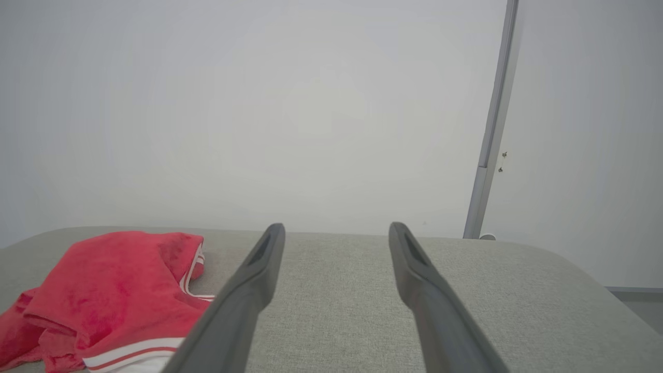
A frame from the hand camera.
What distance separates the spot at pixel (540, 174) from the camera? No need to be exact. 62 centimeters
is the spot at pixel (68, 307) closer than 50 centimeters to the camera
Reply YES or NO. YES
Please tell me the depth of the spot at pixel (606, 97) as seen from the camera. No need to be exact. 54 centimeters
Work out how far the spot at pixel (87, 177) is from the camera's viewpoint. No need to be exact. 66 centimeters
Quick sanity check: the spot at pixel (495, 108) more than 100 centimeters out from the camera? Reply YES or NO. NO
